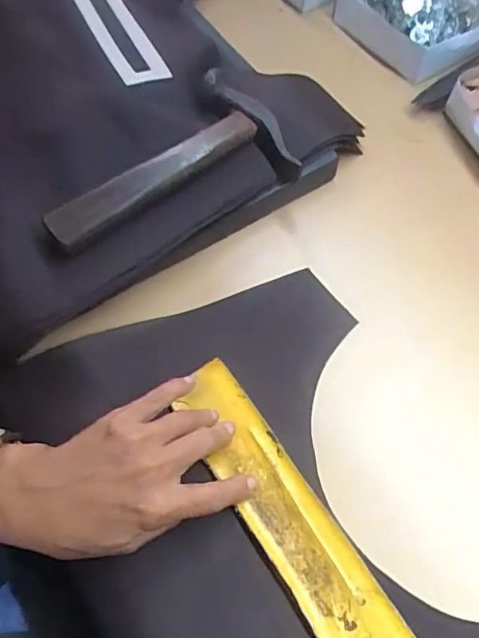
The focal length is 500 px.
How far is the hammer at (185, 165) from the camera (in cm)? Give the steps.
Edge pixels: (69, 251), (249, 95)
Actual size across the line of sight ≈ 18.2 cm
Size in the image = sqrt((249 - 69)^2 + (251 - 95)^2) = 238 px
Depth = focal length * actual size / size in the image = 500 * 18.2 / 238 = 38.2 cm
